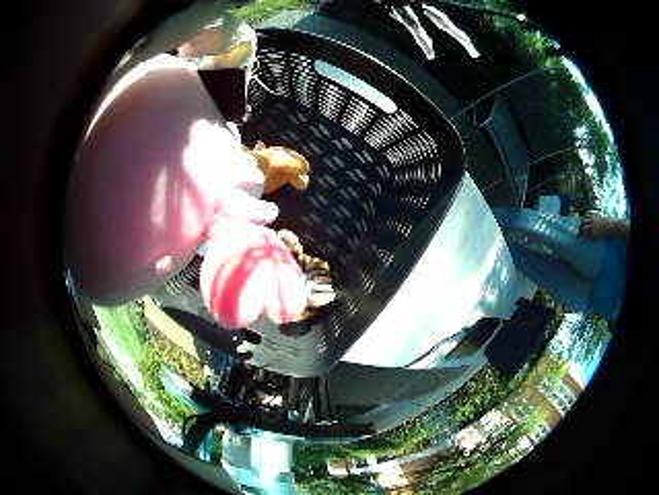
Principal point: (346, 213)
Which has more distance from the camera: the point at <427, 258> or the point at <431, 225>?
The point at <427, 258>.
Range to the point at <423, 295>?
~33.7 cm.
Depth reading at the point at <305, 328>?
~23.9 cm.
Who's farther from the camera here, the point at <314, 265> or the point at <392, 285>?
The point at <314, 265>.
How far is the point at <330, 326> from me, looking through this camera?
~21.1 cm.
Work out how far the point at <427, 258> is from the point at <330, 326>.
~24.5 cm.
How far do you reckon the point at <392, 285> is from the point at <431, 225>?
~7.3 cm.
